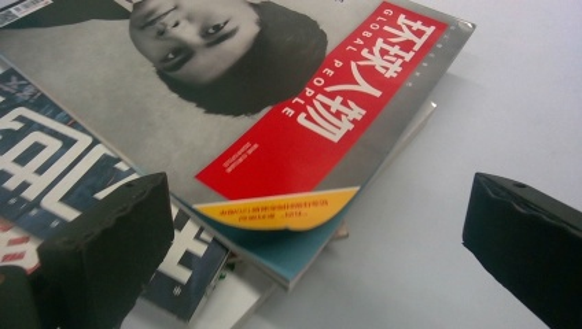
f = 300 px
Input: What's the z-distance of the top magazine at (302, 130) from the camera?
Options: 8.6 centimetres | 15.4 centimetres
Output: 15.4 centimetres
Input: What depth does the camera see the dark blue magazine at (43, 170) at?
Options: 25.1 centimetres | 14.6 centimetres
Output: 14.6 centimetres
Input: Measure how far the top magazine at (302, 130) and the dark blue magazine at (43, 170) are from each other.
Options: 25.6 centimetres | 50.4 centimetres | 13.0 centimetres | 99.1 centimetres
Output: 13.0 centimetres
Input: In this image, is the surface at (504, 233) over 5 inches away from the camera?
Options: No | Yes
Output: No
